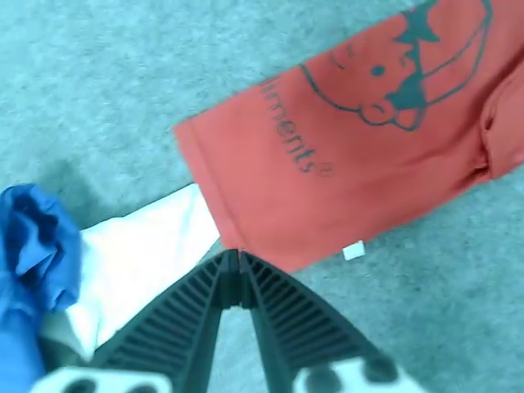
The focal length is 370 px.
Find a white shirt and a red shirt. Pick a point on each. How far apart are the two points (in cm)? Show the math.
White shirt: at (140, 262), depth ≈ 28.8 cm
Red shirt: at (344, 139), depth ≈ 28.4 cm
Difference across the image ≈ 18.4 cm
Depth difference = 28.8 − 28.4 = 0.4 cm
Straight-line distance = √(difference across the image² + depth difference²) = √(18.4² + 0.4²) = 18.4 cm
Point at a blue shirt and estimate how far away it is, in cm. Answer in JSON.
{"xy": [33, 246], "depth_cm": 25.8}
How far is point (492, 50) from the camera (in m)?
0.264
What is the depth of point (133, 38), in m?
0.319
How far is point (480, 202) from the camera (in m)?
0.269
